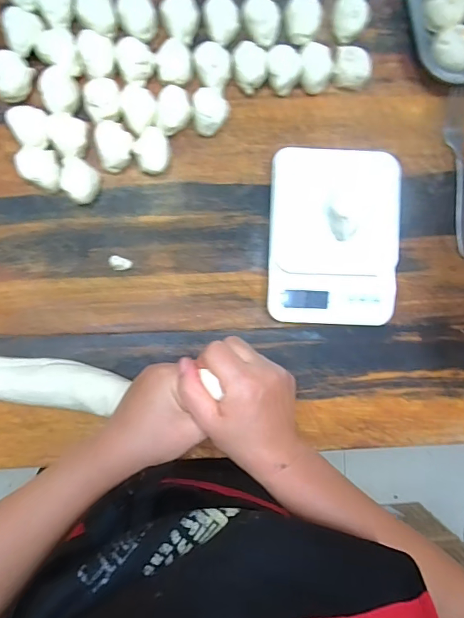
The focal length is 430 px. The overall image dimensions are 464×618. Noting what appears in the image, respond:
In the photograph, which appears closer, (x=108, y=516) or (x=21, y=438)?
(x=108, y=516)

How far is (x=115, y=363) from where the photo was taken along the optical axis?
0.509 metres

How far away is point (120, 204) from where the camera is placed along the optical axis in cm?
51.6

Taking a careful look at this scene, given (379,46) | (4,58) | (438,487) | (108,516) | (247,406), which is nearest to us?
(247,406)

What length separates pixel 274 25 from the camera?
0.504m

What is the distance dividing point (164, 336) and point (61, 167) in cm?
22.8

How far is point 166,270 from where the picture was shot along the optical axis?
0.514m

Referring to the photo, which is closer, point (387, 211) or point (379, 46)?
point (387, 211)

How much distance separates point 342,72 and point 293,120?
76 mm

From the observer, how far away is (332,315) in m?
0.503

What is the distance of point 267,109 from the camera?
518 millimetres

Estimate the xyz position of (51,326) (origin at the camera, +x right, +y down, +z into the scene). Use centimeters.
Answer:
(-21.5, 2.1, 50.9)

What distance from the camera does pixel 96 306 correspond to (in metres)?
0.506

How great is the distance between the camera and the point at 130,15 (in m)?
0.496

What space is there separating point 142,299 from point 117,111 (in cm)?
21.9

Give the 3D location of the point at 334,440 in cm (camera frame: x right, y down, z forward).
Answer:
(12.5, 16.1, 52.3)

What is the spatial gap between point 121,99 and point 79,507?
42.8cm

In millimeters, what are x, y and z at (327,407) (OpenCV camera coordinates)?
(117, 121, 524)

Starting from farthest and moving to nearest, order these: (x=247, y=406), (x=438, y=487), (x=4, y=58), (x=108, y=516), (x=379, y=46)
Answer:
1. (x=438, y=487)
2. (x=379, y=46)
3. (x=4, y=58)
4. (x=108, y=516)
5. (x=247, y=406)

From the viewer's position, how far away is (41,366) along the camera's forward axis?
47.9 cm

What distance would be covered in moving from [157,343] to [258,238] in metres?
0.177

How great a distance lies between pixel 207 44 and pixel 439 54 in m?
0.272

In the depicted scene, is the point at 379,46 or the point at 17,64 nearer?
the point at 17,64
